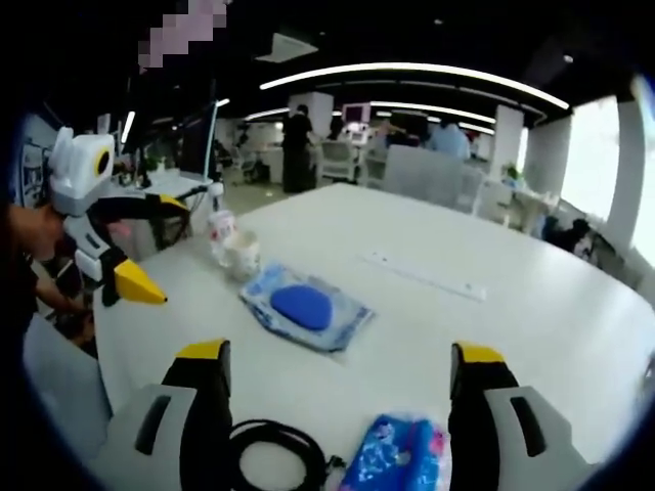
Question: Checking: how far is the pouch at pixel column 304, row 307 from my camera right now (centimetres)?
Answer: Approximately 32.9 centimetres.

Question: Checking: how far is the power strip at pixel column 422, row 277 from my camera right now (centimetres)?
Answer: Approximately 42.8 centimetres.

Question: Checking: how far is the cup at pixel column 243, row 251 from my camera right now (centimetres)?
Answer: Approximately 35.0 centimetres.

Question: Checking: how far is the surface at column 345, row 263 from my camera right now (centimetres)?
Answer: Approximately 46.6 centimetres.

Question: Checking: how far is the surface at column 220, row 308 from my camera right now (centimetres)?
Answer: Approximately 32.6 centimetres.

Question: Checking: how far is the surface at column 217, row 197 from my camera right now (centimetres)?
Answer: Approximately 37.5 centimetres.

